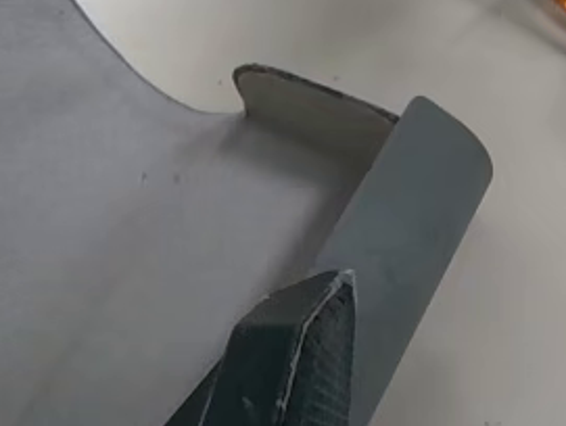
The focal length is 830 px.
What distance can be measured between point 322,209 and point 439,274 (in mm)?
43

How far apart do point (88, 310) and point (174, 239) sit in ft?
0.07

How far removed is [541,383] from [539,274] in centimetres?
2.4

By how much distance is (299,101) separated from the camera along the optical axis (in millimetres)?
176

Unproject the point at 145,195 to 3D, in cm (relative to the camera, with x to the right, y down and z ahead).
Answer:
(-2.9, -0.4, 19.0)

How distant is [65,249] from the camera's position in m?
0.18

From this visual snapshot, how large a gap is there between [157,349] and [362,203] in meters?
0.06

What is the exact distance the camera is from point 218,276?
175 mm

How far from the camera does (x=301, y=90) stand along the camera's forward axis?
0.566ft

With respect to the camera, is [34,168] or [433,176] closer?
[433,176]

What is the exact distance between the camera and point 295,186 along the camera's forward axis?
0.601 feet

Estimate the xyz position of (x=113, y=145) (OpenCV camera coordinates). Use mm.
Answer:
(-37, -15, 196)

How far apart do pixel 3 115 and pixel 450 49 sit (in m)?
0.10

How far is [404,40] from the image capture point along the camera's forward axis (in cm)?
20.4

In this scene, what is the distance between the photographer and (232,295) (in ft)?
0.56

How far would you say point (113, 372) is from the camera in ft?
0.55

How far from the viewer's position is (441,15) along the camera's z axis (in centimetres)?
20.7

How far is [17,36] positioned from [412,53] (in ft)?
0.29

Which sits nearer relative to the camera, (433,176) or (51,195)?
(433,176)

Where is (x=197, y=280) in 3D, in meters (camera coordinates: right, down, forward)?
(-0.017, 0.014, 0.176)
